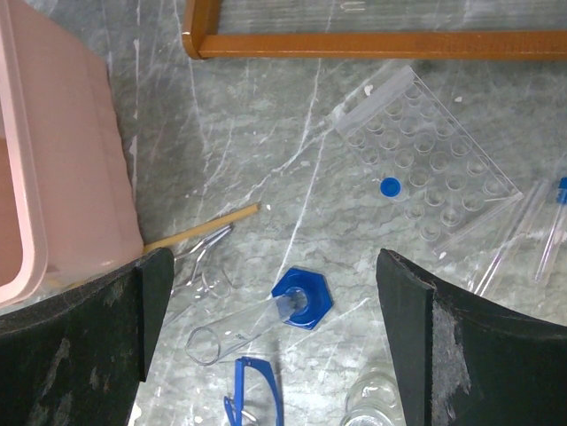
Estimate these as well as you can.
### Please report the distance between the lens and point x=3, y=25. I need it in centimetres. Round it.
30 centimetres

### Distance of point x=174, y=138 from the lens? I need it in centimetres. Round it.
41 centimetres

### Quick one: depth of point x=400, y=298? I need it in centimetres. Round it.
12 centimetres

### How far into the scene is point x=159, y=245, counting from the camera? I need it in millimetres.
409 millimetres

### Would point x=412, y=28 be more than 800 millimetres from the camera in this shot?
No

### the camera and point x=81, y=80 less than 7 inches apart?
No

